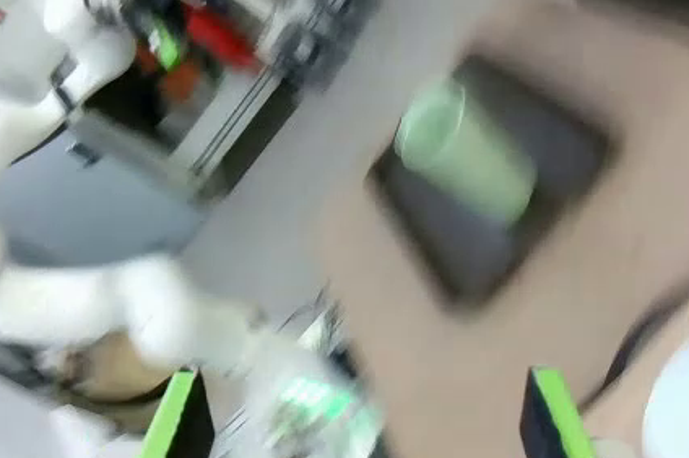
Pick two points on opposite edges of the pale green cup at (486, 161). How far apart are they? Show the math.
Actual size: about 18.1 cm
Edge pixels: (408, 109), (532, 192)
Apparent size = sqrt((532 - 408)^2 + (192 - 109)^2) = 149 px
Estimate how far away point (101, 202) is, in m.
3.933
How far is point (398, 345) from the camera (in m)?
0.751
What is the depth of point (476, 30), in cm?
97.0
